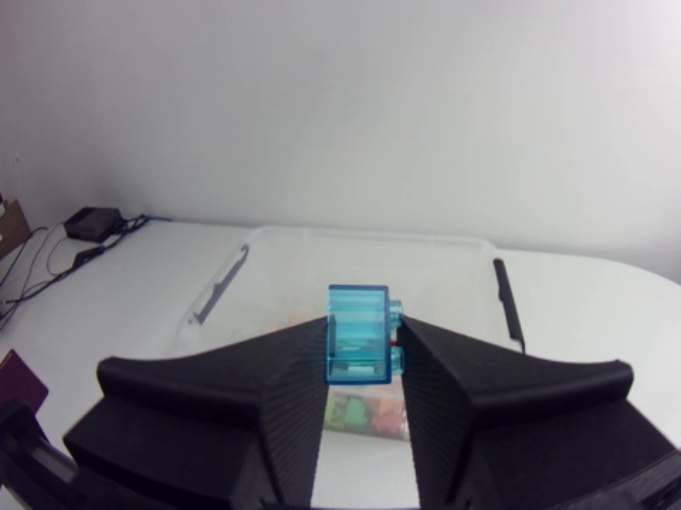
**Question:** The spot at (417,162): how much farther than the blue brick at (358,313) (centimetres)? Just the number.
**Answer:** 45.8

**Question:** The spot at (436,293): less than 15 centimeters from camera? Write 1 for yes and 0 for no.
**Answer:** 0

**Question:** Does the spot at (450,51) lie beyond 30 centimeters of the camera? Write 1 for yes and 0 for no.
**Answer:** 1

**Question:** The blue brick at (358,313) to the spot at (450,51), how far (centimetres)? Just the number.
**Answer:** 50.4

